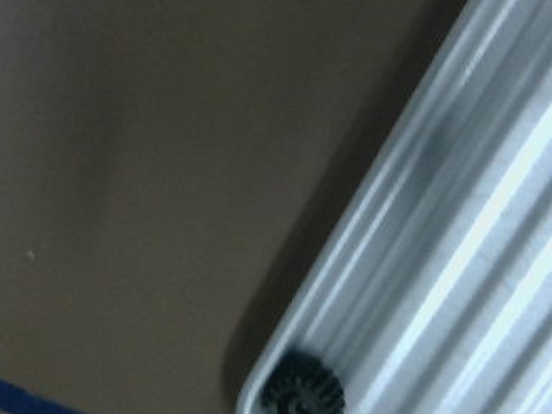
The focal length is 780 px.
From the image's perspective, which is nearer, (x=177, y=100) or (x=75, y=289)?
(x=177, y=100)

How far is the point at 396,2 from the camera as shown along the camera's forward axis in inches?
7.77

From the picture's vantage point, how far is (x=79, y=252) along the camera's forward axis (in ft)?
0.77

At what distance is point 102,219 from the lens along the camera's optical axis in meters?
0.23

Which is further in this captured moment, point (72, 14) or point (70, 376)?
point (70, 376)

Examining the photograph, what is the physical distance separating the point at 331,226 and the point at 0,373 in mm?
115

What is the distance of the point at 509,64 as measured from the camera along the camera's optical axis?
0.639 feet

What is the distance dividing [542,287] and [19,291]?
15.3 centimetres

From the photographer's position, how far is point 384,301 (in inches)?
8.57

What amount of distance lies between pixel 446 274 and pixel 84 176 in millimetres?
106

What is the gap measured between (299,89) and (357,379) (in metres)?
0.09

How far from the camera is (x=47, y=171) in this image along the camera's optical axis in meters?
0.23

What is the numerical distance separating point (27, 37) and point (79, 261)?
0.07m

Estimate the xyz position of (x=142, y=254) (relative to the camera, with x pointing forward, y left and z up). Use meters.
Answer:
(0.229, 0.038, -0.014)

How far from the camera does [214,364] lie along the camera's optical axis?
0.767 feet

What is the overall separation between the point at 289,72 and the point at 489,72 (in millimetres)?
53

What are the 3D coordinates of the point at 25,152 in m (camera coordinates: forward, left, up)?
(0.228, 0.071, 0.016)

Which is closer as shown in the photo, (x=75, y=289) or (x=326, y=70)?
(x=326, y=70)

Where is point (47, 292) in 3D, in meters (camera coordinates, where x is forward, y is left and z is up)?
(0.238, 0.068, -0.026)

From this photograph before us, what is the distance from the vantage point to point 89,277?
0.770ft

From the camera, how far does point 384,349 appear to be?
0.726ft
